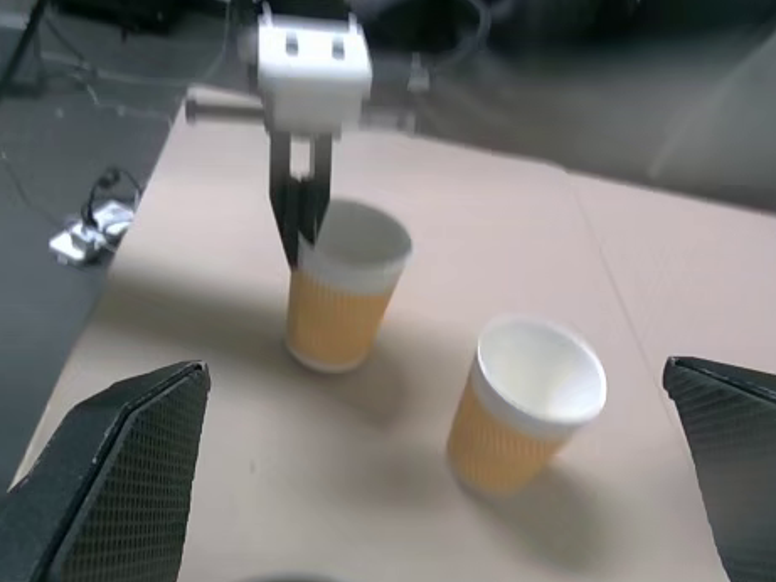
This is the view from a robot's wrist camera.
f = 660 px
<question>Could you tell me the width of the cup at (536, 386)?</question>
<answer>6 cm</answer>
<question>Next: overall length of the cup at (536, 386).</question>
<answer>10 cm</answer>
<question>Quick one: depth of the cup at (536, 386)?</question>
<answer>35 cm</answer>
